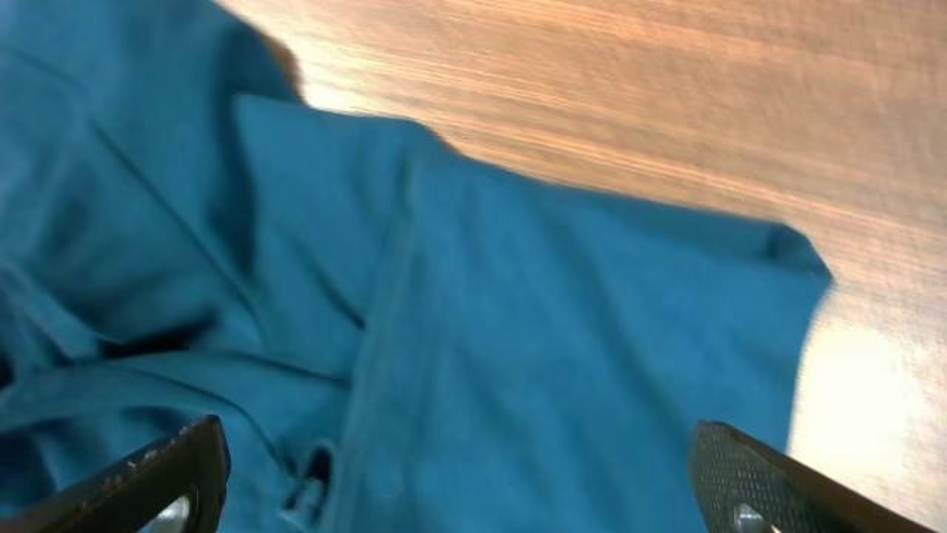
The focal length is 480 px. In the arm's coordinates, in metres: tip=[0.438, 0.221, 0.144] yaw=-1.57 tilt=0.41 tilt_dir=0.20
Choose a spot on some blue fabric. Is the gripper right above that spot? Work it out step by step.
Blue fabric: pixel (449, 320)
Spot straight below the gripper: (493, 337)
Error right in the picture ≈ -0.020 m
Error up in the picture ≈ 0.007 m
Picture right, in the arm's axes = (cos(yaw), sin(yaw)) = (cos(-1.57), sin(-1.57)) = (0.001, -1.000)
Picture up, in the arm's axes = (-sin(yaw), cos(yaw)) = (1.000, 0.001)
Move = error right × picture right + error up × picture up = -0.020 × (0.001, -1.000) + 0.007 × (1.000, 0.001) = (0.007, 0.020) m
Goal = tip + move = (0.438, 0.221) + (0.007, 0.020) = (0.445, 0.241) m
Distance to move = √(0.007² + 0.020²) = 0.021 m
Lined up (within 0.02 m)? 0.021 ≥ 0.02, so no
